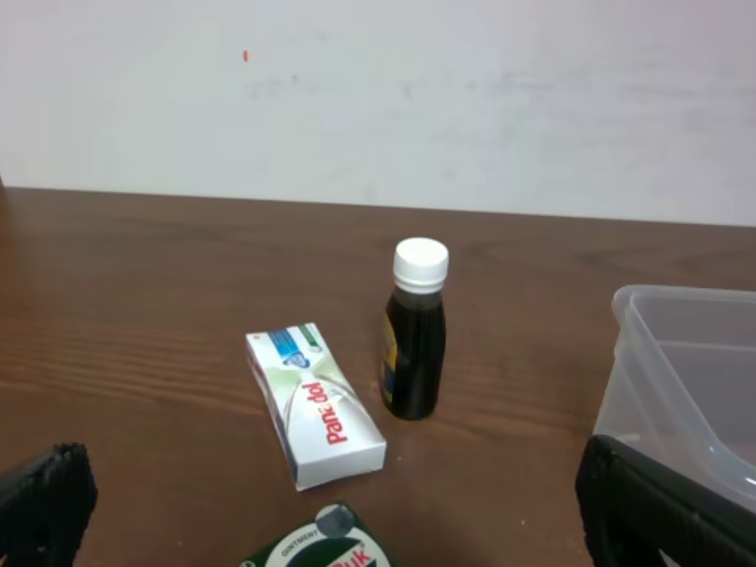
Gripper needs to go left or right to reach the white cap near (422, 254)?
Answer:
Right.
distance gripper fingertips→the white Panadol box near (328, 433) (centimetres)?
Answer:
18.7 centimeters.
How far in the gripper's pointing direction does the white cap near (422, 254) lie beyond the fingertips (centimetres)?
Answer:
18.5 centimeters.
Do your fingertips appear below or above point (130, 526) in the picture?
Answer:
Above.
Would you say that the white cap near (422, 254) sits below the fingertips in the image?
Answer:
No.
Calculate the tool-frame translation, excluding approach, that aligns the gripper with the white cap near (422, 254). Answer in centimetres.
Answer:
Right 5.3 centimeters, then down 3.5 centimeters.
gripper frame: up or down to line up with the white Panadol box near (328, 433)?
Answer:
Down.
